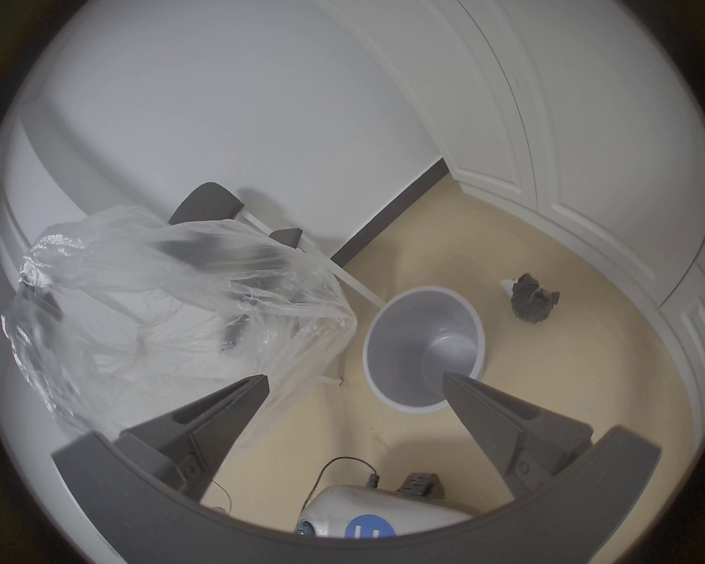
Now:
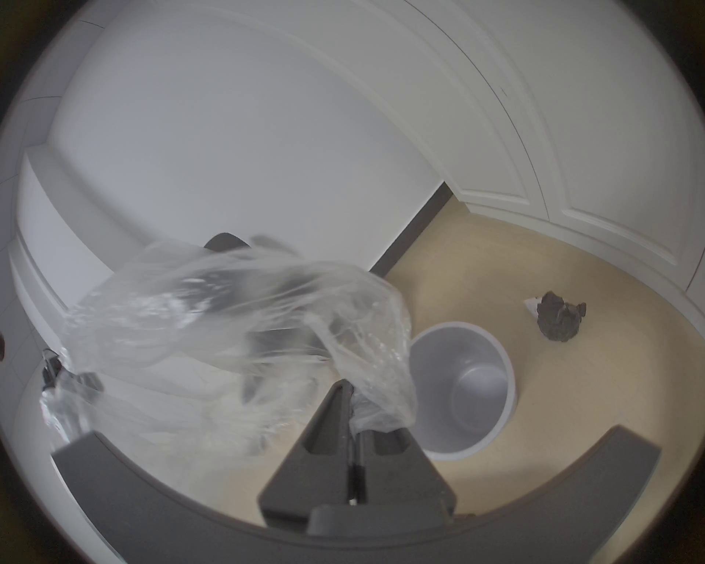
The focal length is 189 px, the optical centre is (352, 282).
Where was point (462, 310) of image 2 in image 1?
[441, 282]
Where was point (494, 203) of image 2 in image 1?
[487, 186]
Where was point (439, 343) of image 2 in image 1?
[417, 306]
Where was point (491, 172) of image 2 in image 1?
[490, 155]
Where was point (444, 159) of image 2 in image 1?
[446, 135]
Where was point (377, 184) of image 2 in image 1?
[375, 149]
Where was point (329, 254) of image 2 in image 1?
[317, 213]
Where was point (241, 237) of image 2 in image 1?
[227, 187]
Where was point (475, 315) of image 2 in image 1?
[453, 287]
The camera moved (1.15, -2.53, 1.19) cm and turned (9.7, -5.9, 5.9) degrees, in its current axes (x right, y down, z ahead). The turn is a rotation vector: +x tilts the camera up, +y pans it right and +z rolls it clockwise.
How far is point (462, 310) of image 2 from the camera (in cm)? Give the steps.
Same point in image 1: (441, 282)
Lens distortion: too large to triangulate
Depth by eye ≈ 55.6 cm
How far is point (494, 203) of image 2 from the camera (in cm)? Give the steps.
Same point in image 1: (487, 186)
Lens distortion: too large to triangulate
Depth by eye ≈ 50.3 cm
